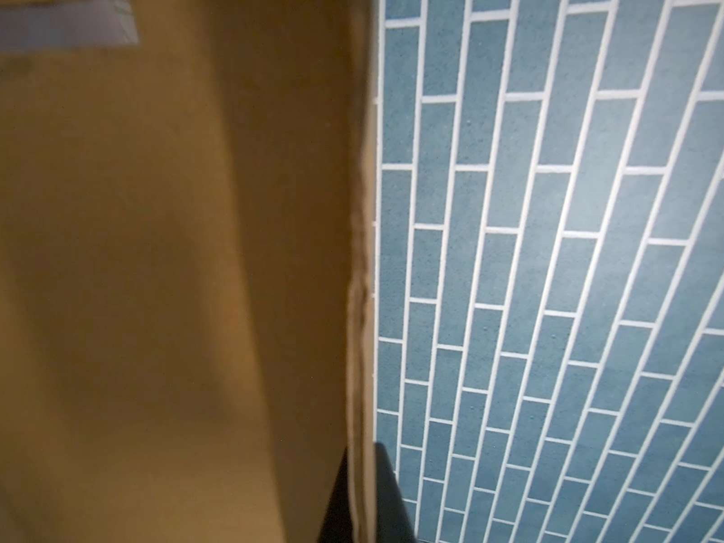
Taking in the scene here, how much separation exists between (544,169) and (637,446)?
38.3 centimetres

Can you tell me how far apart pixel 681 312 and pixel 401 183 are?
1.126 feet

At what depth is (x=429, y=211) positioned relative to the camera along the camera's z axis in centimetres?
36.7

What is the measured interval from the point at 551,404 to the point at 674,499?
9.09 inches

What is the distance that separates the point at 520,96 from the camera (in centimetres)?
31.2

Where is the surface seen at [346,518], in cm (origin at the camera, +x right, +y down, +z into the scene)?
(-0.3, 5.0, 6.4)

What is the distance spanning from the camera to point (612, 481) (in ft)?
1.438

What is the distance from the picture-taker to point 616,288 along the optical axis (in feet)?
1.150

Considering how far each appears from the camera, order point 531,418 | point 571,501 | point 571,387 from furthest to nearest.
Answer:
point 571,501, point 531,418, point 571,387

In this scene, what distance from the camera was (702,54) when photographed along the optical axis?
0.275 metres

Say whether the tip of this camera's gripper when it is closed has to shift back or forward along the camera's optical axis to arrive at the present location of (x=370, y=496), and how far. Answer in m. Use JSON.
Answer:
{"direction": "back", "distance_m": 0.021}

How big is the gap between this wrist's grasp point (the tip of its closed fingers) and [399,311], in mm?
330

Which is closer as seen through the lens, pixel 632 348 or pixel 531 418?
pixel 632 348

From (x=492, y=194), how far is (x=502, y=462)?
0.386 meters

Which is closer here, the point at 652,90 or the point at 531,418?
the point at 652,90

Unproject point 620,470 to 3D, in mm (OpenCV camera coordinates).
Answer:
(371, 268, 429)

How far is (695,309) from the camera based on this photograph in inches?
13.40

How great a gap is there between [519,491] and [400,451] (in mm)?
197

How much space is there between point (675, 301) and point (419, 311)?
28.2 centimetres

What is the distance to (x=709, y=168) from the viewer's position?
0.298 metres

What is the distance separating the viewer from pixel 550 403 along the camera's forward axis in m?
0.417

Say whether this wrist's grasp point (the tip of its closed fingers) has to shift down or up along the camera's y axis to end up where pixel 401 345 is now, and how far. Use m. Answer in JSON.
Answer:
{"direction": "down", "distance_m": 0.045}

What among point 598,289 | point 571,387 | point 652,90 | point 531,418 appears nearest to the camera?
point 652,90

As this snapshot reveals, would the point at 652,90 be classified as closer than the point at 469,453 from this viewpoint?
Yes

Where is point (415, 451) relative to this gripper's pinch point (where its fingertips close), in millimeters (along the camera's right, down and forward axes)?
(89, 225, 404)

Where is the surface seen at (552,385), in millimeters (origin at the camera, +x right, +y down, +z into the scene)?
(256, 144, 407)

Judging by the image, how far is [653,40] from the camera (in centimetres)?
27.9
